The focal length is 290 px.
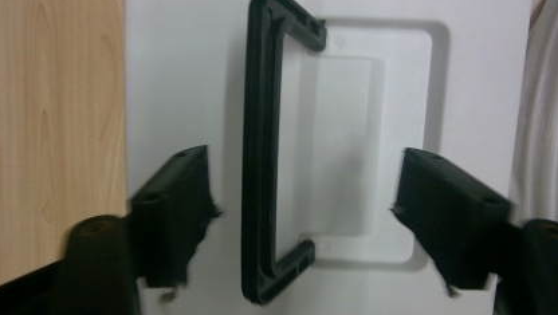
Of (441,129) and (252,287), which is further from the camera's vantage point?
(441,129)

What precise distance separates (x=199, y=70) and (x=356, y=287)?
0.416 ft

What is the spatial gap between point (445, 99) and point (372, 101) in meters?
0.034

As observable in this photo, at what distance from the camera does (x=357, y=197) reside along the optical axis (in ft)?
0.452

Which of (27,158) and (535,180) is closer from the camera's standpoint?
(535,180)

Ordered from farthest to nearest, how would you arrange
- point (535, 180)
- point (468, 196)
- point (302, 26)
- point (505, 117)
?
point (535, 180)
point (505, 117)
point (302, 26)
point (468, 196)

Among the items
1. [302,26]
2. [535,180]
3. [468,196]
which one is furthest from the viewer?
[535,180]

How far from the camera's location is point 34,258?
0.986 ft

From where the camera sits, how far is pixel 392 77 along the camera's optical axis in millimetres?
134

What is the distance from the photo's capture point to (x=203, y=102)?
13.4 centimetres

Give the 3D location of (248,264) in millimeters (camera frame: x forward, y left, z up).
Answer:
(97, 10, -36)

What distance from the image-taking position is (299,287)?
14.1cm

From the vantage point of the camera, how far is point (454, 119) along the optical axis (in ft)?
0.411

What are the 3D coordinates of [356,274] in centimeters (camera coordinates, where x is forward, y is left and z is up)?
(14.0, -3.7, -5.6)

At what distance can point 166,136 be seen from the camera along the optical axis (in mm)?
128

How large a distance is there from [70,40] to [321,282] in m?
0.310

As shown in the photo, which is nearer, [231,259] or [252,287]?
[252,287]

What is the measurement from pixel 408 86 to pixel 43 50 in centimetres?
32.8

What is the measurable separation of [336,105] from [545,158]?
0.248 meters

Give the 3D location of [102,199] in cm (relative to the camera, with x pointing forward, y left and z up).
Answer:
(29.0, 17.7, -4.2)

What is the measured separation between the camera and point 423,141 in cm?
12.3

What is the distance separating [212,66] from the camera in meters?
0.132

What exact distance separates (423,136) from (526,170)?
0.734 feet
